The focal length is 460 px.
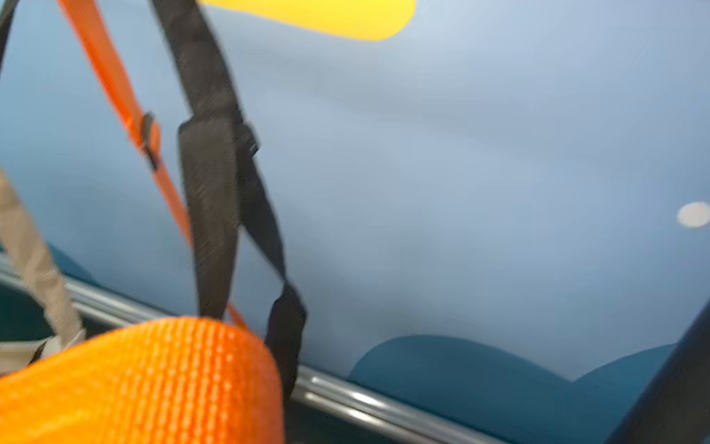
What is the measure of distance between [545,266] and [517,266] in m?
0.026

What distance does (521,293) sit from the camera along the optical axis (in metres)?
0.563

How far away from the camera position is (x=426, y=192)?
0.532 meters

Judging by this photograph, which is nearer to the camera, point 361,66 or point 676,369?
point 676,369

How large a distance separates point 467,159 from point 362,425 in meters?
0.348

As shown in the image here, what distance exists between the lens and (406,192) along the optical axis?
535 mm

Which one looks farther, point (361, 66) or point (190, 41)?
point (361, 66)

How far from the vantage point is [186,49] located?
7.50 inches

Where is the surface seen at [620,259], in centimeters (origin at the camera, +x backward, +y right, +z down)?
(-53.2, 26.2, 3.6)

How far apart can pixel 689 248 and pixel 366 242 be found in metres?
0.308

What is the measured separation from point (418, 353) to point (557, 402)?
0.165 metres

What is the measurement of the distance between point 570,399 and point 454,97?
36.7cm

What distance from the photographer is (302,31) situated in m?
0.481

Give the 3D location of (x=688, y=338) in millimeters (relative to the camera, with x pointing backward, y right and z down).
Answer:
(-172, 104, 35)

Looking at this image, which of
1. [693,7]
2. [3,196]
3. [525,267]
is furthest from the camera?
[525,267]

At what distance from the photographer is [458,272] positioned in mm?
565

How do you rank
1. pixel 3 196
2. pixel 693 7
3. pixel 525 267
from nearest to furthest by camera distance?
pixel 3 196 → pixel 693 7 → pixel 525 267

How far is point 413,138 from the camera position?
51.2cm

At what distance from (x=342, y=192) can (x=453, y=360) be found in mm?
245

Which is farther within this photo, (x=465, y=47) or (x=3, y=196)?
(x=465, y=47)

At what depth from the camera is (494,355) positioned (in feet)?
1.976

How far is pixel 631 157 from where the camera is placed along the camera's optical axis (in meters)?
0.494

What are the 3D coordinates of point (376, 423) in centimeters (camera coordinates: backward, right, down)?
(-62.4, 2.5, 24.6)
